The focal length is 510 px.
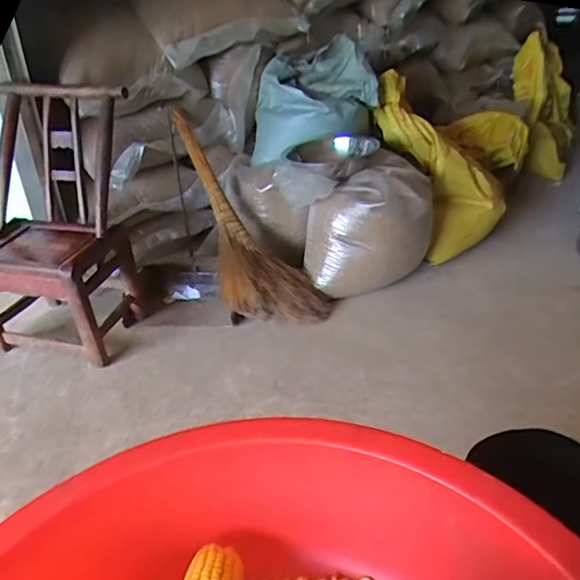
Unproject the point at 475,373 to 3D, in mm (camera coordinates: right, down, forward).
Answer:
(472, 212, 1304)

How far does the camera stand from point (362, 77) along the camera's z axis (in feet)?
4.958

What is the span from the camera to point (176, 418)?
1.201 meters

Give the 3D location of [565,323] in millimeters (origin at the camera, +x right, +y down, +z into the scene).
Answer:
(741, 90, 1378)

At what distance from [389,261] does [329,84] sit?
0.586 meters

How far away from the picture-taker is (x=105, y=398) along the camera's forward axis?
3.936 ft

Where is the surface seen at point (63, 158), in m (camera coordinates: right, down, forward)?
(-0.578, -0.337, 1.307)

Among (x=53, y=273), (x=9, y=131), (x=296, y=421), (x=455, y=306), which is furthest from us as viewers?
(x=455, y=306)

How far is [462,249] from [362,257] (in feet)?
1.988

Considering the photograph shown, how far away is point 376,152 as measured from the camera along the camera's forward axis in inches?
59.44

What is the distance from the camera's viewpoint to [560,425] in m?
1.150

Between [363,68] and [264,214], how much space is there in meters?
0.512

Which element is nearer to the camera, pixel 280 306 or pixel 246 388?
pixel 246 388

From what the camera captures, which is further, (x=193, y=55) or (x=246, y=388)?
(x=193, y=55)

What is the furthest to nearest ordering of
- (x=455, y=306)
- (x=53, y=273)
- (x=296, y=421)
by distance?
1. (x=455, y=306)
2. (x=53, y=273)
3. (x=296, y=421)

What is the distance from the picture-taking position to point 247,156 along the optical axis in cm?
171.4

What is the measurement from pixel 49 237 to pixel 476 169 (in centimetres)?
133.0

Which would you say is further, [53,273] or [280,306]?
[280,306]

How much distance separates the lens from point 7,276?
48.28 inches

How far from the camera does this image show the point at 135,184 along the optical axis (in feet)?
5.278

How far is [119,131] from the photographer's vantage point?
5.114 ft

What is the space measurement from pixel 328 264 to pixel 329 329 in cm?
20.4

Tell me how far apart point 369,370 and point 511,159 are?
154.5 centimetres
